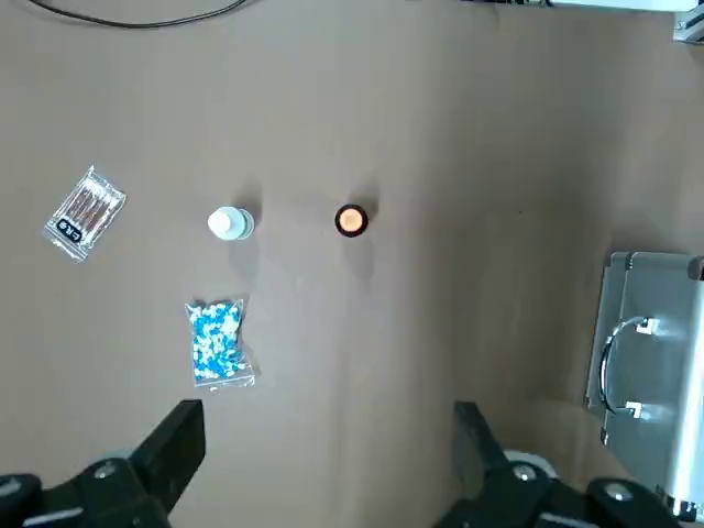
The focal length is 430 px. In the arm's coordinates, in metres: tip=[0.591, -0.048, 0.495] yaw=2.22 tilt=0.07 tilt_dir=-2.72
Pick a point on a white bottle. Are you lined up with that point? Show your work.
White bottle: at (231, 222)
Where the gripper would land: (349, 284)
Gap right in the image ≈ -0.151 m
Gap up in the image ≈ 0.090 m
Image right, in the arm's axes = (cos(yaw), sin(yaw)) = (cos(2.22), sin(2.22)) = (-0.605, 0.797)
Image up, in the arm's axes = (-sin(yaw), cos(yaw)) = (-0.797, -0.605)
Move = gap right * image right + gap up * image up = -0.151 * (-0.605, 0.797) + 0.090 * (-0.797, -0.605) = (0.020, -0.175) m
Target = tip + move = (0.591, -0.048) + (0.020, -0.175) = (0.611, -0.223) m
Length of the move = sqrt(0.020^2 + (-0.175)^2) = 0.176 m
Lined up (within 0.02 m)? 0.176 >= 0.02, so no
